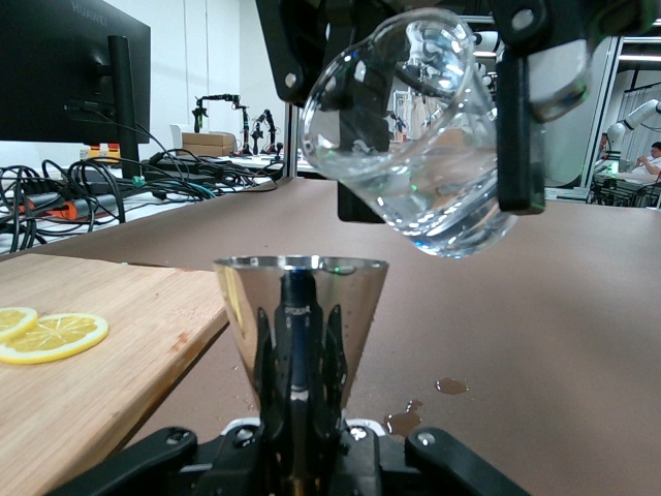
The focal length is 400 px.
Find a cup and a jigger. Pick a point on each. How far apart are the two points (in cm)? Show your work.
Cup: at (398, 118), depth ≈ 20.4 cm
Jigger: at (302, 310), depth ≈ 9.9 cm
Difference in the image plane ≈ 9.2 cm
Depth difference = 20.4 - 9.9 = 10.5 cm
Straight-line distance = √(difference in the image plane² + depth difference²) = √(9.2² + 10.5²) = 14.0 cm
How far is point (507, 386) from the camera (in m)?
0.260
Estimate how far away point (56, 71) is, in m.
0.779
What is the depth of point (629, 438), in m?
0.219
